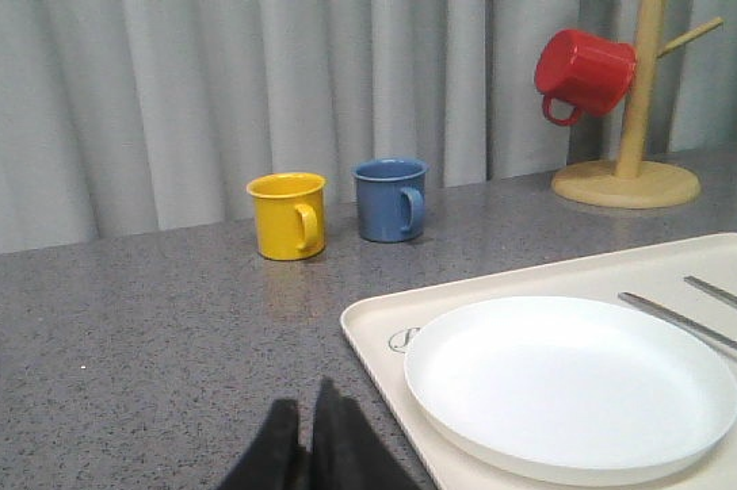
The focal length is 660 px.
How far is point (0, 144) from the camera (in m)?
0.678
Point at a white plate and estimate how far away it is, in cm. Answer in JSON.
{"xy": [571, 391], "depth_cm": 40.6}
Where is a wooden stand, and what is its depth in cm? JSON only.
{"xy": [629, 182], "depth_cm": 73.4}
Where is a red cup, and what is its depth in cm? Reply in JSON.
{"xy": [585, 71], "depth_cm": 65.1}
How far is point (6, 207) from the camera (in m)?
0.705
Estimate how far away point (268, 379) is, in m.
0.452
